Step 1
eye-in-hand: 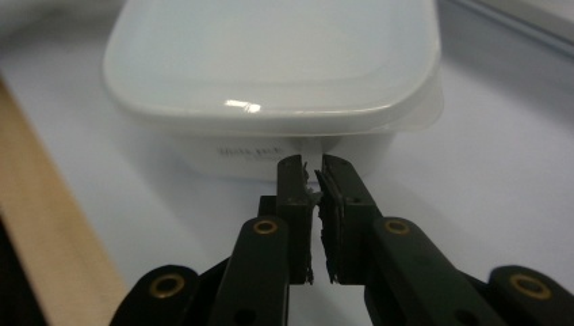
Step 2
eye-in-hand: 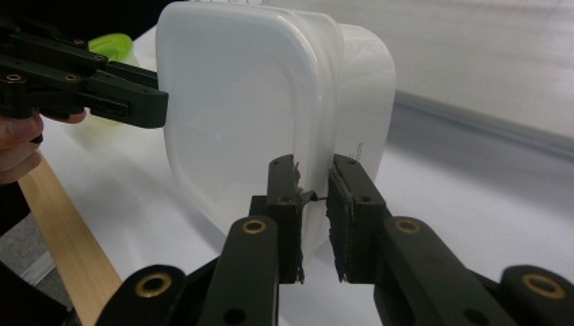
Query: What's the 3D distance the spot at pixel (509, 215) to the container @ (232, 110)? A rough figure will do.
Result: Close to 17 cm.
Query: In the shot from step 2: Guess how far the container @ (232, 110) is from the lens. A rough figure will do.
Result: Roughly 15 cm.
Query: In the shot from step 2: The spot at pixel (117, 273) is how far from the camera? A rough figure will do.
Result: Roughly 22 cm from the viewpoint.
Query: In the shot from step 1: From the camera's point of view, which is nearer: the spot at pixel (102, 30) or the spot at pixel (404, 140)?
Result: The closer one is the spot at pixel (404, 140).
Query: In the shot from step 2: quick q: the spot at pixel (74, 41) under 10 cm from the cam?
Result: no
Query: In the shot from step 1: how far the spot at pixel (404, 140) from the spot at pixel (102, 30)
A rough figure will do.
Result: It comes to 22 cm.
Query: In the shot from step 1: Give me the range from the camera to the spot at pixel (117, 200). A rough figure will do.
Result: I'd estimate 15 cm.
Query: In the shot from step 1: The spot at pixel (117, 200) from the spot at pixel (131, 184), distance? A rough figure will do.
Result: Around 1 cm, point to point.
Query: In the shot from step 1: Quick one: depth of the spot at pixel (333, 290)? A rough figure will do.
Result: Close to 12 cm.
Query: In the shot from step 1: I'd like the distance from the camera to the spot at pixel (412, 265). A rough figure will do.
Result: It's 6 cm away.
